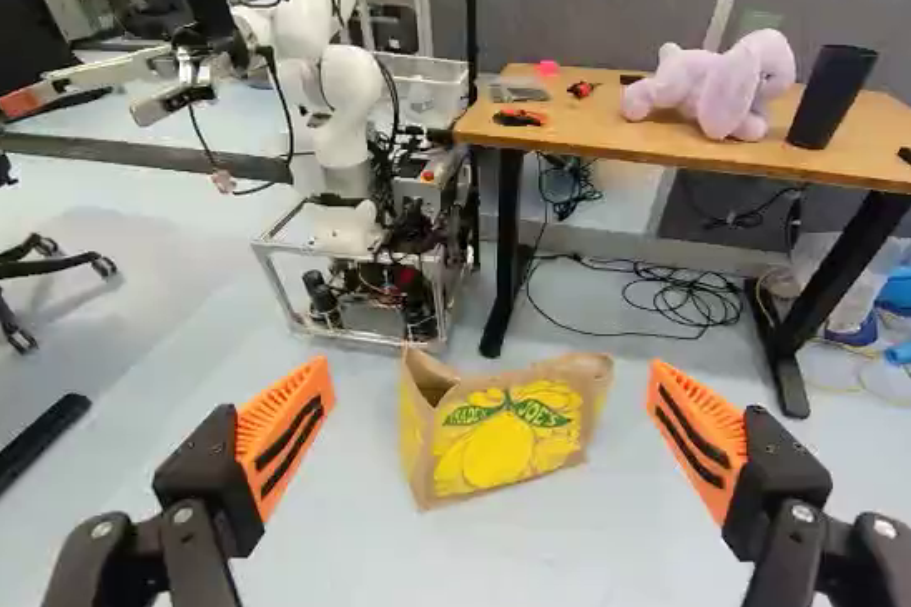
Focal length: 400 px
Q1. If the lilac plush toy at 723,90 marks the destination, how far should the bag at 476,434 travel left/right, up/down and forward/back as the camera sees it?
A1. 46.4cm to the right / 69.6cm up / 15.9cm back.

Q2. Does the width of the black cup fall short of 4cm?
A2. No.

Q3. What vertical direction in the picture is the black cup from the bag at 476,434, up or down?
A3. Up.

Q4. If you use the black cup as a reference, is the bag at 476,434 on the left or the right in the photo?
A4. Left.

